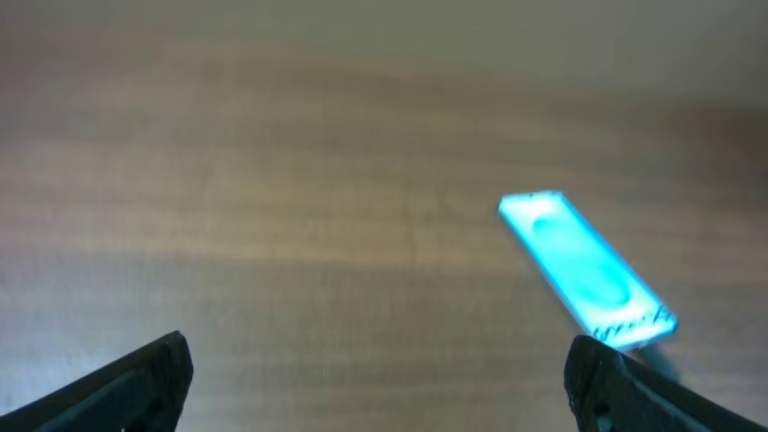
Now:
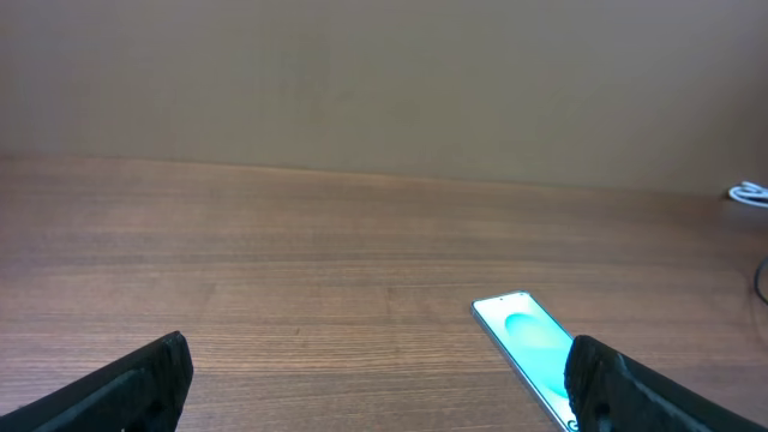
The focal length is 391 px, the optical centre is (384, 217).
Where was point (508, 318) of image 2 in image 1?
[536, 220]
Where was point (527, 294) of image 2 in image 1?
[559, 194]
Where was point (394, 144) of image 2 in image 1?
[416, 29]
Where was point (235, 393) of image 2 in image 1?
[239, 279]
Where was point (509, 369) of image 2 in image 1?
[534, 271]
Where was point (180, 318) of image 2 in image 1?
[181, 198]
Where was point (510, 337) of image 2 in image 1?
[537, 240]
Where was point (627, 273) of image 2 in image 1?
[663, 185]
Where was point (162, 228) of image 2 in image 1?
[155, 107]
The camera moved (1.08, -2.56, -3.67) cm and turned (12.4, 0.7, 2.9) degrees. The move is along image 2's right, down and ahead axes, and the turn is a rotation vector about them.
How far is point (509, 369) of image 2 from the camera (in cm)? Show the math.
In image 1: (534, 271)
Lens distortion: small
Corrected for the turn = (534, 271) rotated by (-12.4, -0.7, -2.9) degrees = (541, 353)
Parallax in x = 541 - 509 = 32 px
Pixels from centre = 541 - 384 = 157 px
Depth = (focal length · move right - pixels from centre · move ahead) / parallax = (391 · 1.08 - 157 · (-3.67)) / 32 = (422.28 - (-576.19)) / 32 = 998.47 / 32 = 31.2 cm
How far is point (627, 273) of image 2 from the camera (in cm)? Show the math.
In image 1: (663, 185)
Lens distortion: small
Corrected for the turn = (663, 185) rotated by (-12.4, -0.7, -2.9) degrees = (657, 256)
Parallax in x = 657 - 627 = 30 px
Pixels from centre = 657 - 384 = 273 px
Depth = (focal length · move right - pixels from centre · move ahead) / parallax = (391 · 1.08 - 273 · (-3.67)) / 30 = (422.28 - (-1001.91)) / 30 = 1424.19 / 30 = 47.5 cm
